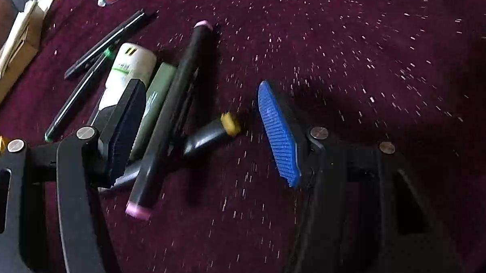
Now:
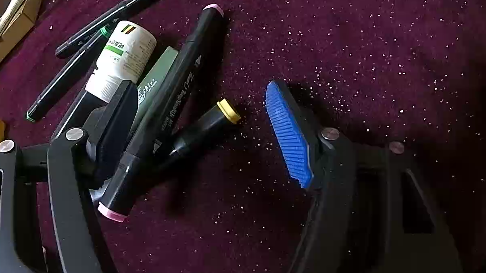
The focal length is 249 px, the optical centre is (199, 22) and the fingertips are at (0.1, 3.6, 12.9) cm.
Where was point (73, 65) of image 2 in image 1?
[84, 87]
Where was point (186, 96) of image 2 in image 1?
[189, 104]
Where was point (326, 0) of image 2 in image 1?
[301, 7]
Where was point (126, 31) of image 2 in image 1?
[129, 53]
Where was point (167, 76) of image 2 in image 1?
[169, 89]
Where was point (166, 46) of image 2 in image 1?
[165, 61]
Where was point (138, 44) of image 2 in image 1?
[141, 63]
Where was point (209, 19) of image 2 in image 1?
[200, 36]
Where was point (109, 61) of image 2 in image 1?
[117, 82]
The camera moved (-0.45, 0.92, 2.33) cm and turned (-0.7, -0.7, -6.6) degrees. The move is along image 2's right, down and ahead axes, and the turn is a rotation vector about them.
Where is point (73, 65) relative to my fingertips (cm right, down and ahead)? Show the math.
In image 1: (84, 87)
Lens distortion: too large to triangulate
Depth by eye ≈ 21.6 cm
Right of the camera ≈ -12.1 cm
Down from the camera ≈ 4.1 cm
From the fingertips = (right, down, depth) - fingertips = (-12.1, 4.1, 21.6) - (0.1, 3.6, 12.9) = (-12.2, 0.5, 8.7) cm
Would the fingertips close on that exact spot? no
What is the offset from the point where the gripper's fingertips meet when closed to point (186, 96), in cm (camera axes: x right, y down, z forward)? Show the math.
In image 1: (189, 104)
Lens distortion: small
Without the rotation = (189, 104) rotated by (0.7, 0.7, 6.6) degrees = (183, 99)
Parallax in x = 183 - 186 = -3 px, too small to triangulate
Depth by eye ≈ 13.4 cm
Right of the camera = (x - centre x) · depth / focal length = (186 - 199) · 13.4 / 249 = -0.7 cm
Down from the camera = (y - centre y) · depth / focal length = (96 - 22) · 13.4 / 249 = 4.0 cm
From the fingertips = (right, down, depth) - fingertips = (-0.7, 4.0, 13.4) - (0.1, 3.6, 12.9) = (-0.8, 0.4, 0.5) cm
Would the fingertips close on that exact spot? yes
